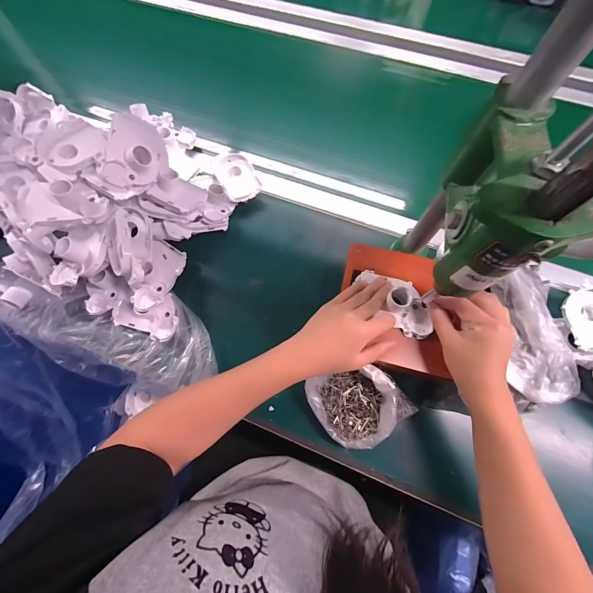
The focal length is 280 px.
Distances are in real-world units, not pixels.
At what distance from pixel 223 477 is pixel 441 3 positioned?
1482mm

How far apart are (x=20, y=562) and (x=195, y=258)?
347 mm

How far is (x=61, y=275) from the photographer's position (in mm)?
375

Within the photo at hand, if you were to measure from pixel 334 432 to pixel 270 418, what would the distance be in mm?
86

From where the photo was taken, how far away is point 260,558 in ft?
0.746

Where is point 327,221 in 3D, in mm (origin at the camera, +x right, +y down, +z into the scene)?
(52, -126, 465)

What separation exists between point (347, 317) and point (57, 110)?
0.641 metres

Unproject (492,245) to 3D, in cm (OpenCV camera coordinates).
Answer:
(12.9, -3.4, 18.2)

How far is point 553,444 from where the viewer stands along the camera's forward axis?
0.359 meters

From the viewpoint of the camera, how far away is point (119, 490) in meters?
0.225

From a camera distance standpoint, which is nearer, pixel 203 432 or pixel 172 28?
pixel 203 432

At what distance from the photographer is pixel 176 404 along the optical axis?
0.991ft

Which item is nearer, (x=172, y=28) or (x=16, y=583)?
(x=16, y=583)

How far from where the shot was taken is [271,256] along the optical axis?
0.448 meters

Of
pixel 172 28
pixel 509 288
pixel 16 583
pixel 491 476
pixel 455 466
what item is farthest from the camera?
pixel 172 28

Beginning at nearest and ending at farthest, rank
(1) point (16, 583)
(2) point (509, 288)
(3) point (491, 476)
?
1. (1) point (16, 583)
2. (3) point (491, 476)
3. (2) point (509, 288)

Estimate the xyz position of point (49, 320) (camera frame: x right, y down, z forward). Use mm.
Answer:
(-363, 36, 404)

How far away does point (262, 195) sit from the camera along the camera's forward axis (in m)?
0.475

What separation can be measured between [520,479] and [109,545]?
354mm

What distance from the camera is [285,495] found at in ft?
1.115

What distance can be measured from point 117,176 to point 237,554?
43.2 centimetres

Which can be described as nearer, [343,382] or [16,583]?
[16,583]

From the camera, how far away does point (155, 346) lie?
39.5 cm
